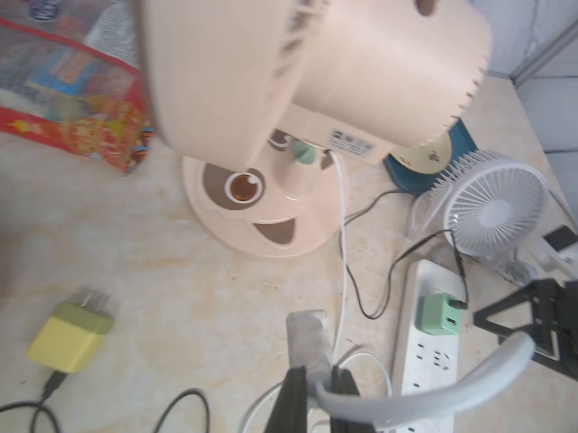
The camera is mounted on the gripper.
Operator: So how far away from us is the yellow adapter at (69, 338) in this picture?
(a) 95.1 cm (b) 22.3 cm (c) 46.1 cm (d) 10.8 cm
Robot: b
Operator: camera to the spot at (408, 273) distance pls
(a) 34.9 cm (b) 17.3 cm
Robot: a
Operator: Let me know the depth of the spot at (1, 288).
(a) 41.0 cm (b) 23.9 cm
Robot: b
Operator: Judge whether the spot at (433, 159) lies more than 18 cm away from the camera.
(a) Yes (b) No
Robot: a
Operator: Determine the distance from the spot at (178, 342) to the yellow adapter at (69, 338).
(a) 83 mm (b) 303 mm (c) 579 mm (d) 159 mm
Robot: a
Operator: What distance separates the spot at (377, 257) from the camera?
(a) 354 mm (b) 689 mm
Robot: a
